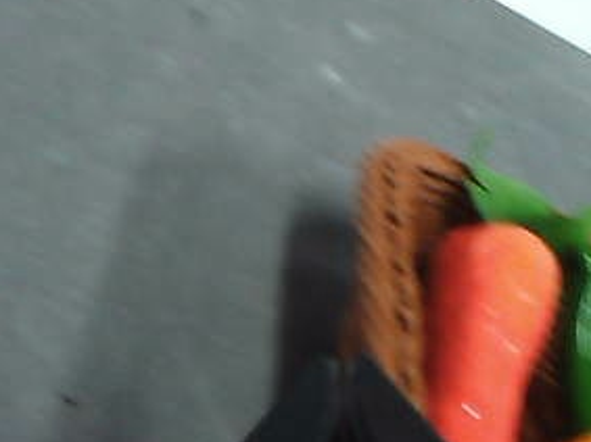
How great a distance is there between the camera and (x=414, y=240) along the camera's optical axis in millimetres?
334

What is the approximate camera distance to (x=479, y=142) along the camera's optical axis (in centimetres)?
52.8

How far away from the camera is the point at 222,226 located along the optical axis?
1.171 ft

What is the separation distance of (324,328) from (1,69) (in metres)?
0.153

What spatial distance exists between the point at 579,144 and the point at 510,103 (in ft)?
0.180

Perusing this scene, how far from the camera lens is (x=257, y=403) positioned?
11.83 inches

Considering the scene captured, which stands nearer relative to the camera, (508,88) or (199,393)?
(199,393)

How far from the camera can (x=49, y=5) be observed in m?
0.405

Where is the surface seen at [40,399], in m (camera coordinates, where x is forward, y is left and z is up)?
(0.263, 0.067, -0.047)

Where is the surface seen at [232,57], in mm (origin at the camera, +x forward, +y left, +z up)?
(456, 30, 79)

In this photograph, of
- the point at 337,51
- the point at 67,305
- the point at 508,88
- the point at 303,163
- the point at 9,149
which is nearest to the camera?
the point at 67,305

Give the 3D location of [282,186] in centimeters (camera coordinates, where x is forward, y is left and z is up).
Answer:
(39.6, 0.5, 1.4)

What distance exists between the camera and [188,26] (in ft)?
1.498

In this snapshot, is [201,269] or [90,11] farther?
[90,11]

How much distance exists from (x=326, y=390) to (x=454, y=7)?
0.621 m

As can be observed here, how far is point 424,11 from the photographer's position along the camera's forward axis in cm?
65.5

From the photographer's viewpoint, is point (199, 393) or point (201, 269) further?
point (201, 269)

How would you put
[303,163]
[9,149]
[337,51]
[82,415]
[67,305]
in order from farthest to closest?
[337,51]
[303,163]
[9,149]
[67,305]
[82,415]

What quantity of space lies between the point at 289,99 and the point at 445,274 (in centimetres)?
17.4

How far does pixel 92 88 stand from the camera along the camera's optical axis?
379 millimetres

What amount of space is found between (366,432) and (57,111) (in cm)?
27.6

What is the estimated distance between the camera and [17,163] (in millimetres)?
324

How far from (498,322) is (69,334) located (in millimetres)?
127
